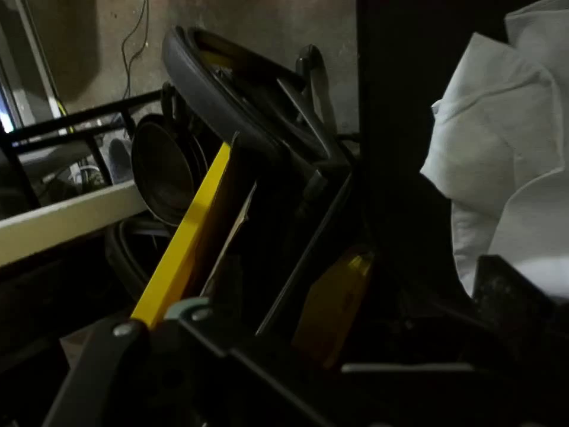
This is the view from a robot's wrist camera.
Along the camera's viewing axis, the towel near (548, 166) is 33 cm out.
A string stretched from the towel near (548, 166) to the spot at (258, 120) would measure 48 cm.
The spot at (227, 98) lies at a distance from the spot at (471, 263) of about 49 cm.
